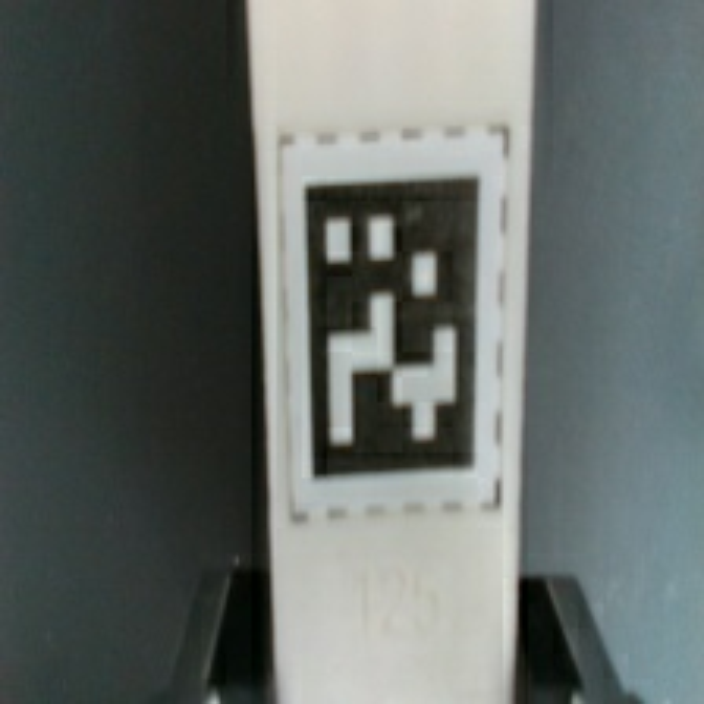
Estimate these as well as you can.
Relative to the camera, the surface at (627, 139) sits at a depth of 8.9 centimeters.
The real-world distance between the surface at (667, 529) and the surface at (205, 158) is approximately 9.9 centimeters.
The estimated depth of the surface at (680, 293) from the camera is 9.4 centimeters.
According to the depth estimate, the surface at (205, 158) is 8.9 centimeters from the camera.
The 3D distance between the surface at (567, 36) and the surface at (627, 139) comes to 1.5 centimeters.
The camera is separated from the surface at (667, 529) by 10.1 centimeters.
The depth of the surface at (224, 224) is 9.0 centimeters.
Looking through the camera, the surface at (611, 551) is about 10.2 centimeters away.
